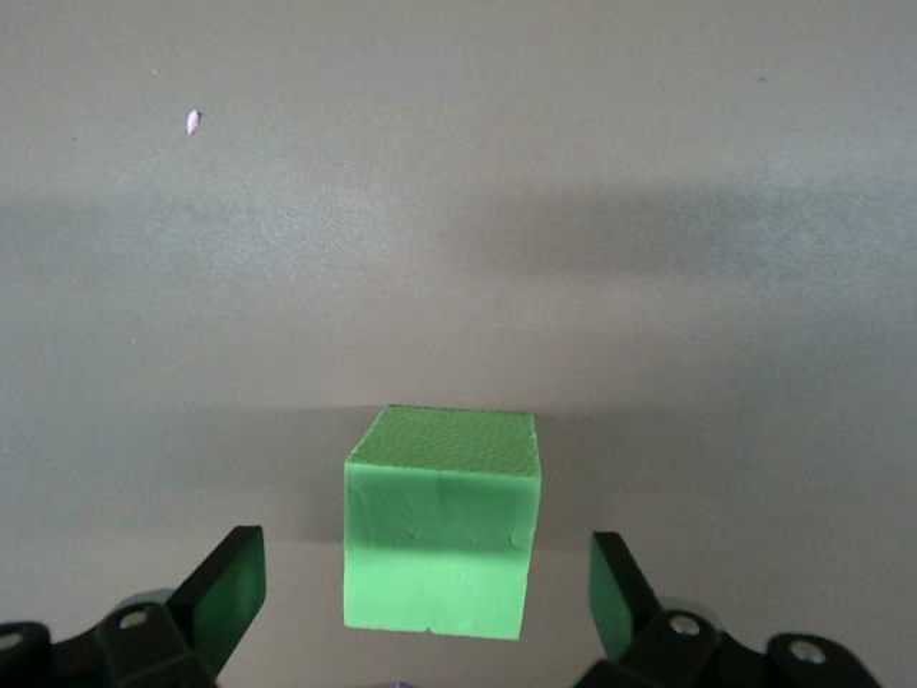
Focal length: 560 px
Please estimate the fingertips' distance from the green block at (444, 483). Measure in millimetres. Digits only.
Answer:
23
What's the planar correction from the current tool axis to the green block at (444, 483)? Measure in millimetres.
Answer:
5 right; 20 up
